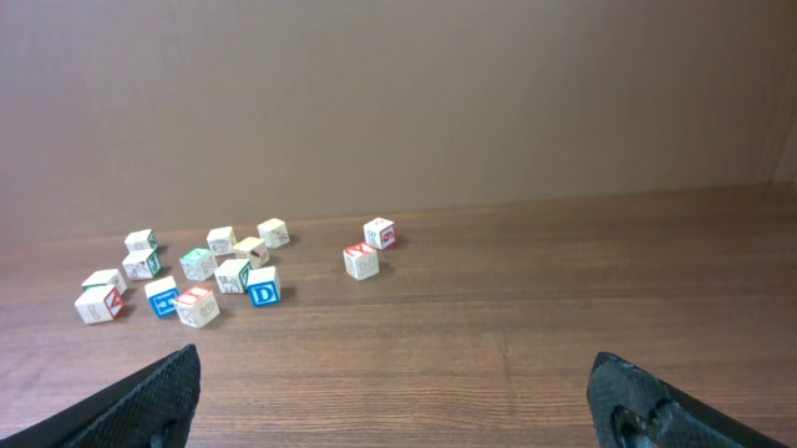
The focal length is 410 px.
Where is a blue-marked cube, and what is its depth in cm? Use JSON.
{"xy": [264, 280], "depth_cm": 43.7}
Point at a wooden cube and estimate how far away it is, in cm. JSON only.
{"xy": [97, 304], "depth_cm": 44.1}
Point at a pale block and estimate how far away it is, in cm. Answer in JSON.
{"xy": [361, 256], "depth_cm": 46.4}
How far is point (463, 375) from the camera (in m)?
0.33
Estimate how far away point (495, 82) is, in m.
0.55
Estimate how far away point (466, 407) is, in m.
0.30
